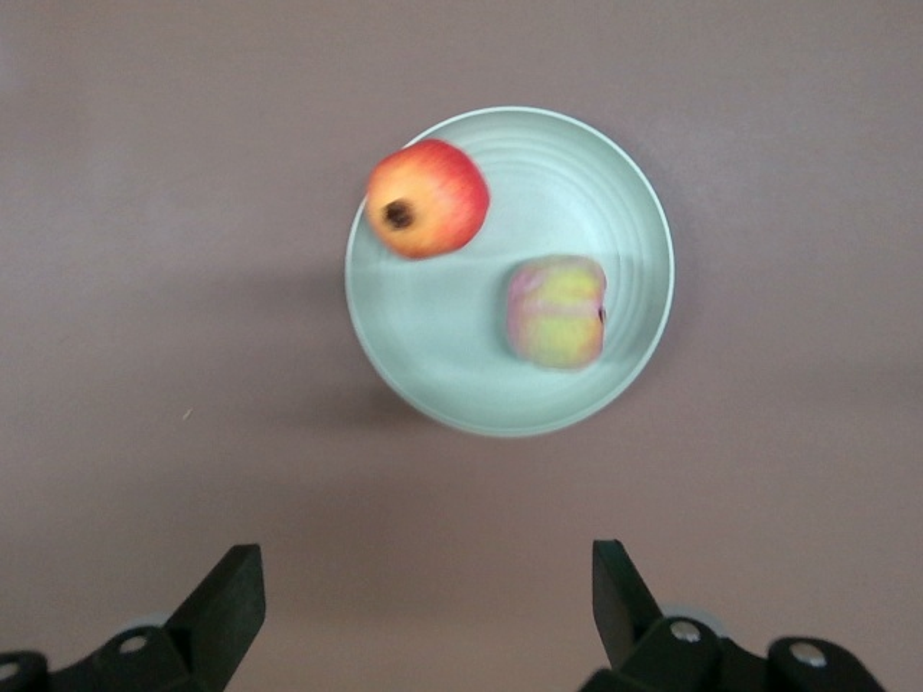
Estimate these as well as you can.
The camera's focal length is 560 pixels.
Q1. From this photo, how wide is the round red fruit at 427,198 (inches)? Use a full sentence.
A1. A grasp on the round red fruit at 427,198 requires a jaw opening of about 2.8 inches.

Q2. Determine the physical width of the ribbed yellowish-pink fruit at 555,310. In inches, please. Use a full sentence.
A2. The span of the ribbed yellowish-pink fruit at 555,310 from edge to edge is 2.4 inches.

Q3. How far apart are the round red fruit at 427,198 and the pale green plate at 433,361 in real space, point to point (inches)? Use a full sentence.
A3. In the real scene, the round red fruit at 427,198 and the pale green plate are separated by 5.6 inches, point to point.

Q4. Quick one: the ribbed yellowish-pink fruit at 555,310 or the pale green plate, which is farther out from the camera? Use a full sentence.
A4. As for the pale green plate and the ribbed yellowish-pink fruit at 555,310, the farther away is the pale green plate.

